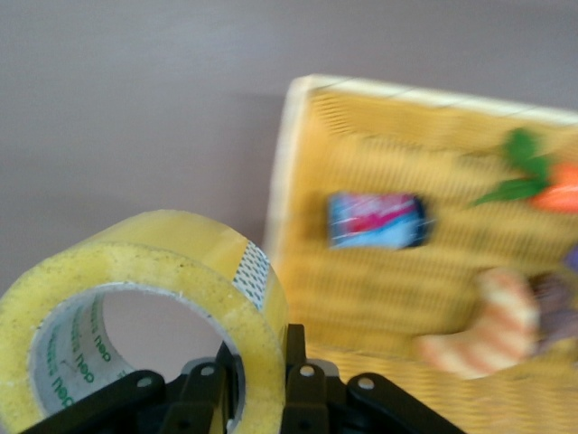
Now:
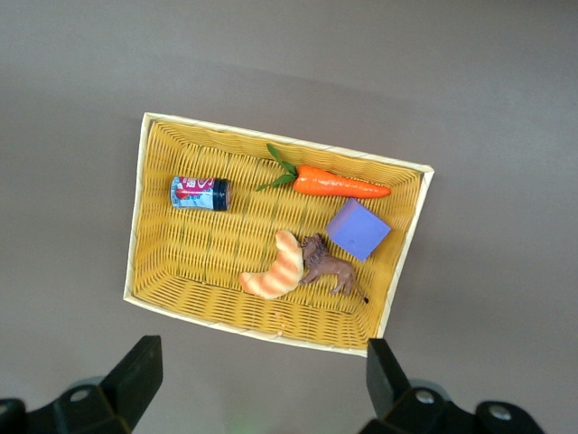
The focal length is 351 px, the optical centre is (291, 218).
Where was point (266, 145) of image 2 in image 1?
[510, 131]
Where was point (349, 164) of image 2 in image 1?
out of view
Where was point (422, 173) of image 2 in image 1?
out of view
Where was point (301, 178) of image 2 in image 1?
[560, 186]
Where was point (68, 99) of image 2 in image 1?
[129, 66]
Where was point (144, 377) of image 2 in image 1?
on the gripper
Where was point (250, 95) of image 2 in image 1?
[453, 43]
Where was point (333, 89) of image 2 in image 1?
out of view
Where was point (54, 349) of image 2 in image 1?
out of view
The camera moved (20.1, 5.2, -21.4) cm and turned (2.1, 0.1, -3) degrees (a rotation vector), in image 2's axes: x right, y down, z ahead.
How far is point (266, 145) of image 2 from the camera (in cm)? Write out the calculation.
Match in image 1: (510, 131)
Lens distortion: small
Without the rotation = (510, 131) rotated by (-2.1, -0.1, 3) degrees = (511, 156)
Disparity in x = 511 − 266 = 245 px
Pixels from centre = 511 − 291 = 220 px
Depth = (focal length × move right − pixels from centre × move ahead) ÷ disparity = (351 × 20.1 − 220 × (-21.4)) ÷ 245 = (7055.1 − (-4708)) ÷ 245 = 11763.1 ÷ 245 = 48.0 cm
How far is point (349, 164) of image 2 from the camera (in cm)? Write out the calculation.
Match in image 1: out of view, so can't triangulate
Depth by eye ≈ 47.9 cm
